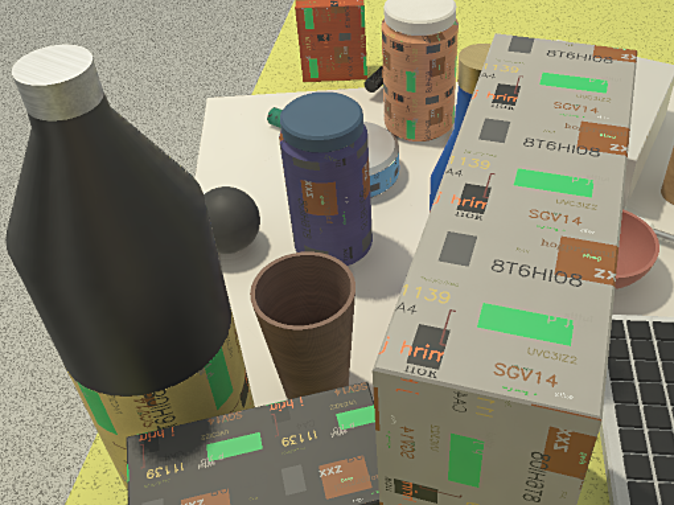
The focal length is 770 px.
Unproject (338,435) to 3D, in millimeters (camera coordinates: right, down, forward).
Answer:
(1, 79, 338)

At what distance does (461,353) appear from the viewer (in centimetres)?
20.8

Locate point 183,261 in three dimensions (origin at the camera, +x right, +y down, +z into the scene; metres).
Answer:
(-0.067, 0.004, 0.344)

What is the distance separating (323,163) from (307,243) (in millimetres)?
89

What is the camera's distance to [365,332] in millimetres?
599

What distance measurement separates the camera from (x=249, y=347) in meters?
0.597

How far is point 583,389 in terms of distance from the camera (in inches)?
7.77

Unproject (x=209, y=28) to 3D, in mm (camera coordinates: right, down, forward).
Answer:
(-378, -667, 2314)

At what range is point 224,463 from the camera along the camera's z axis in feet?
1.091

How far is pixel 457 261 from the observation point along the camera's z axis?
0.766 feet

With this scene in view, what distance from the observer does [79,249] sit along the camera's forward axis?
12.70 inches

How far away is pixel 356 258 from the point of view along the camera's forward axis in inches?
25.32

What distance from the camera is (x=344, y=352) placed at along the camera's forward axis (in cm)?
51.5

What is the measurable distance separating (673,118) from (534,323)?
0.649m
